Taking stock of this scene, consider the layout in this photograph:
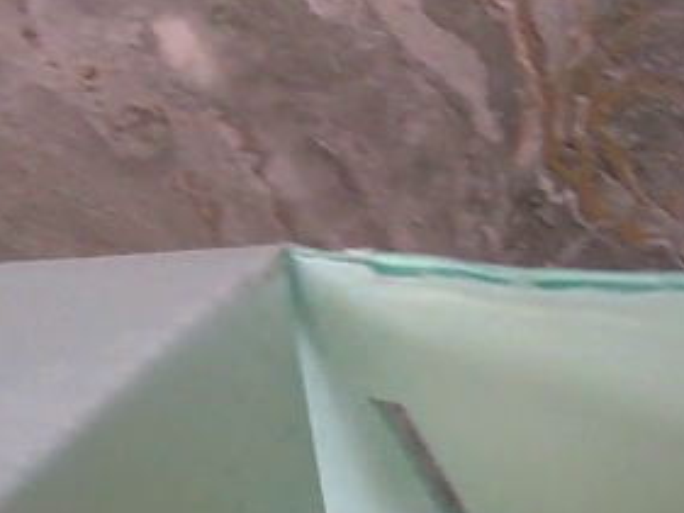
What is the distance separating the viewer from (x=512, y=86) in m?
0.230

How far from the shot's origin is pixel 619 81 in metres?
0.218

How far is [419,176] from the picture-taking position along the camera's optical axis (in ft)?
0.764

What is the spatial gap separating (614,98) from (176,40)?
0.130 metres

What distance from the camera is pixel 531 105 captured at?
0.226m

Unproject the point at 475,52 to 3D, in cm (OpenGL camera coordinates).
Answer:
(3.3, 4.9, -23.7)

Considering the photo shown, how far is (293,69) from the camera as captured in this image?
26.1 centimetres

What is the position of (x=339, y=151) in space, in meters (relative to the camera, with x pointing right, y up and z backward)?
(-0.001, 0.026, -0.246)

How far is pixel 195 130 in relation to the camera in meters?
0.269

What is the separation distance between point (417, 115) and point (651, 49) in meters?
0.056

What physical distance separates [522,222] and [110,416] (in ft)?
0.517

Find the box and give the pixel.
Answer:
[641,487]

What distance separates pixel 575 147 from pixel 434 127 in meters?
0.036

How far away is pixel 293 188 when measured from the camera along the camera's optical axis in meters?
0.248

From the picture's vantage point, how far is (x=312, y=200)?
0.244m
